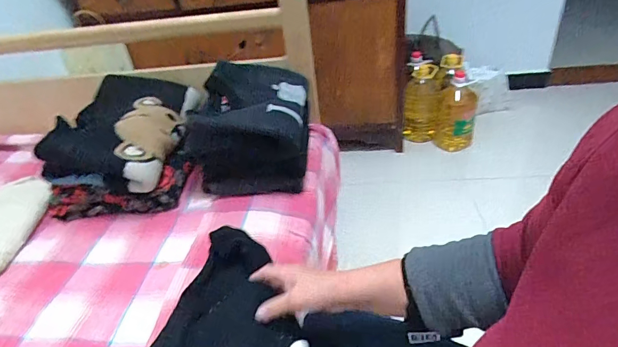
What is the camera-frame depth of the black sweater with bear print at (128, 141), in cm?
82.7
